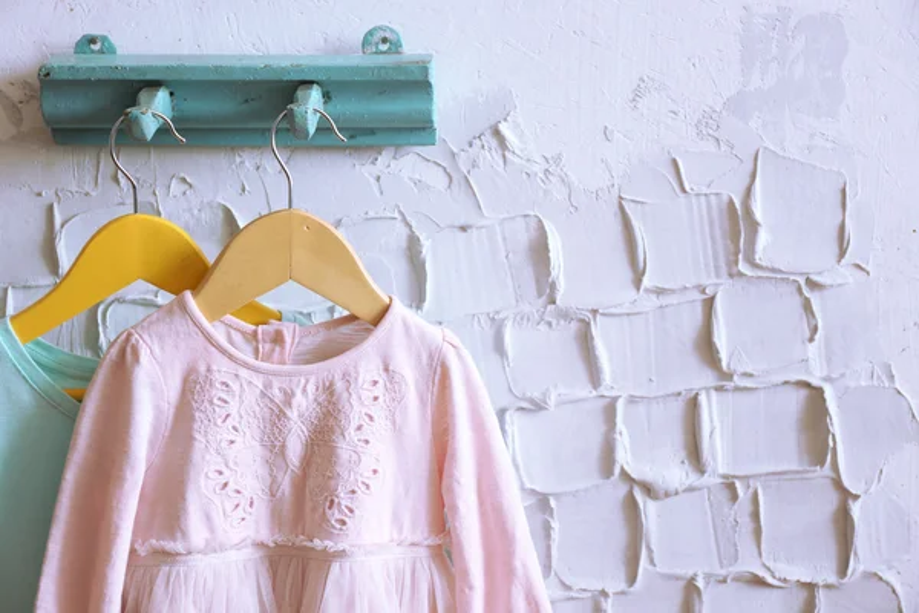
1. Determine the physical width of the hanger hook at [115, 155]. (Unit: feet) Tell me briefly.
The span of the hanger hook at [115, 155] from edge to edge is 0.2 ft.
2. To pick up the lace applique on dress, how wide is it across in feet? Tell me briefly.
The width across the lace applique on dress works out to 0.5 ft.
